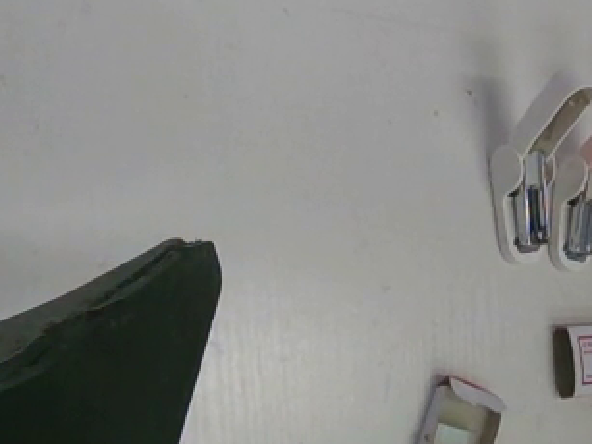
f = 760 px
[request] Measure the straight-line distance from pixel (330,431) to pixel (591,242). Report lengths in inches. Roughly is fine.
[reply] About 7 in, straight-line.
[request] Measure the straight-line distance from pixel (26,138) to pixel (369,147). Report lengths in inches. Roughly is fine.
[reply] About 6 in, straight-line.
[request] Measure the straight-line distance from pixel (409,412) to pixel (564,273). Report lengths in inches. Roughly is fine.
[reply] About 5 in, straight-line.
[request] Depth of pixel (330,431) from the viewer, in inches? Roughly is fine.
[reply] Roughly 14 in from the viewpoint.
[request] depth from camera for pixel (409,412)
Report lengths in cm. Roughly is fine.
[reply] Looks like 37 cm.
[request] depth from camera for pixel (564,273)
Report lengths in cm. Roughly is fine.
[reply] Somewhere near 43 cm.
